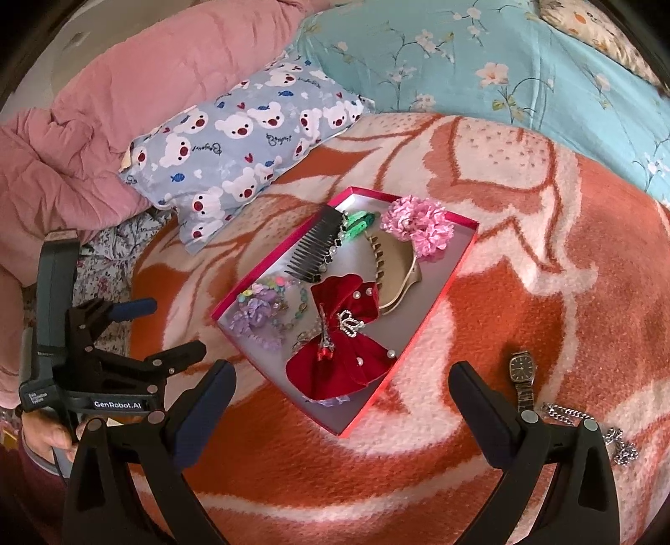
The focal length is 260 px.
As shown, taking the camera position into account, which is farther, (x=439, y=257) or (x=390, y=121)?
(x=390, y=121)

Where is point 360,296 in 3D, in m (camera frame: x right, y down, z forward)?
(0.019, 0.009, 0.242)

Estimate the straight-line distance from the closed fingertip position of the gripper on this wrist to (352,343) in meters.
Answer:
0.080

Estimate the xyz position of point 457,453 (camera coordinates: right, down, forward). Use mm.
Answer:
(101, 143, 170)

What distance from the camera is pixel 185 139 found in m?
0.369

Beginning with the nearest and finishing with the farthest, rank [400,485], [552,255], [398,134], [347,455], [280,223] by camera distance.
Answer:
[400,485]
[347,455]
[552,255]
[280,223]
[398,134]

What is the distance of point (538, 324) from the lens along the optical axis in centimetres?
22.3

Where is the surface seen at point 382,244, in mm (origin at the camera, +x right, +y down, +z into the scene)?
(50, -49, 294)

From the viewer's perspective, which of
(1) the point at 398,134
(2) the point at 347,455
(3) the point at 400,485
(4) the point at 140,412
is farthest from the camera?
(1) the point at 398,134

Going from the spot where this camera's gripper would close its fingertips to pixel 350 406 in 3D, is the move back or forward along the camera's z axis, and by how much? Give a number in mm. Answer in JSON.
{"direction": "forward", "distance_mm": 75}

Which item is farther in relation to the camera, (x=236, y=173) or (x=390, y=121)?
(x=390, y=121)

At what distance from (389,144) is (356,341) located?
43.1 cm

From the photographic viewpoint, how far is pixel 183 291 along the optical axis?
37.9cm

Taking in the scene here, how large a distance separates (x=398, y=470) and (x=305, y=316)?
7.39 inches

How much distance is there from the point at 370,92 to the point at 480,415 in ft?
2.250

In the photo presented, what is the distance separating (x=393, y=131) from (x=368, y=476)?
58.7cm

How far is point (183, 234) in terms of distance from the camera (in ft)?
1.463

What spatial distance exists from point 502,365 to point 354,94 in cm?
67.1

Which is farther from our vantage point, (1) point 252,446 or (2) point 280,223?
(2) point 280,223

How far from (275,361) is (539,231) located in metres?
0.389

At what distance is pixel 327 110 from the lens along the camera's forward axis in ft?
1.614

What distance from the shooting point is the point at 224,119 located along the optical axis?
390 millimetres

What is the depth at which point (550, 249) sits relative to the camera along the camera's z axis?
267 millimetres

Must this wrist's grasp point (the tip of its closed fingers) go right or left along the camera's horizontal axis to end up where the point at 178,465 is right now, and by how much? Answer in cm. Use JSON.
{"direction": "left", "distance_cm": 5.1}

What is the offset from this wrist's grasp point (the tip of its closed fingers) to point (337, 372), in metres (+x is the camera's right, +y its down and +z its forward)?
(-0.003, 0.029, 0.059)

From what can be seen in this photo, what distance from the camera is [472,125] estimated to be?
14.74 inches

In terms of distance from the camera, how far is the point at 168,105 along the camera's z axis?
14.41 inches
